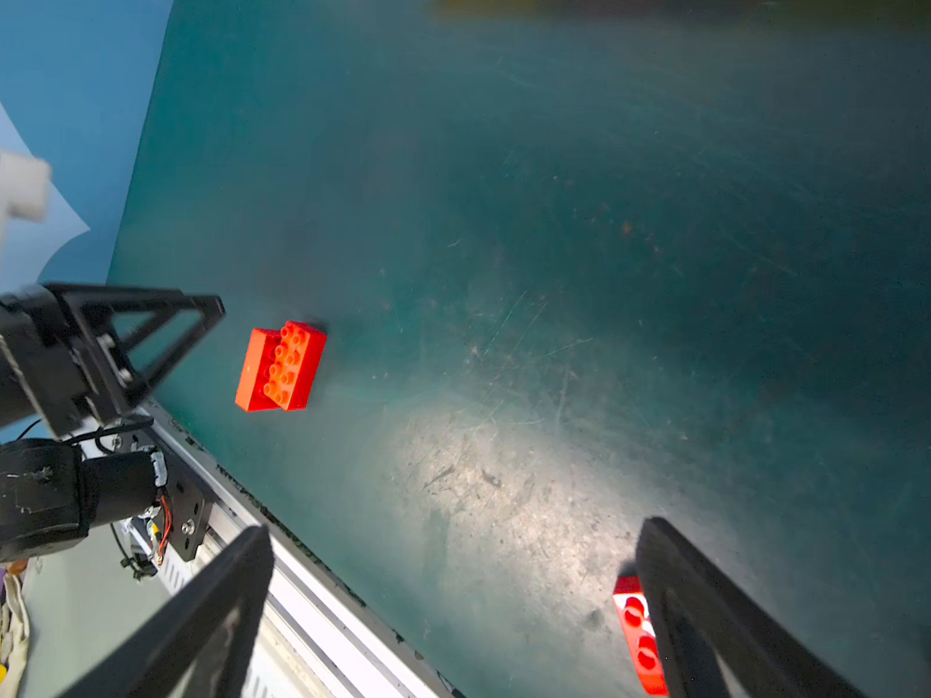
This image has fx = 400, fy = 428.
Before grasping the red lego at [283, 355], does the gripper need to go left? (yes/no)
Yes

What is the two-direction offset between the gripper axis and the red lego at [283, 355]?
Left 12.4 centimeters; down 8.0 centimeters

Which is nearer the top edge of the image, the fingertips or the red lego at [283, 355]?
The red lego at [283, 355]

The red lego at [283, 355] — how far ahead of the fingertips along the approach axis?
Around 22.0 centimeters

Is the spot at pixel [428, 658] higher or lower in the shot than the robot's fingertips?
Lower

